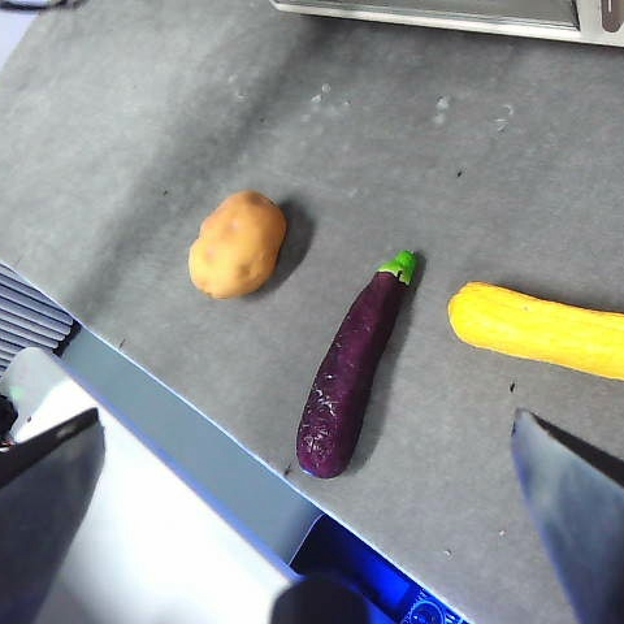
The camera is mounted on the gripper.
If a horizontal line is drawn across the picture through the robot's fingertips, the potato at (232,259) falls above it.
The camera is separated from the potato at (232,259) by 45 cm.
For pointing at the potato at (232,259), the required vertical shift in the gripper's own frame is down.
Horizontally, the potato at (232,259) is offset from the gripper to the left.
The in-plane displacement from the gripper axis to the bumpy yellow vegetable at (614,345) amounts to 16 cm to the right and 6 cm down.
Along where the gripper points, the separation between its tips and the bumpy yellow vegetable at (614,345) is 16 cm.
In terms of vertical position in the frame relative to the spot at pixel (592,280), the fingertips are further down.
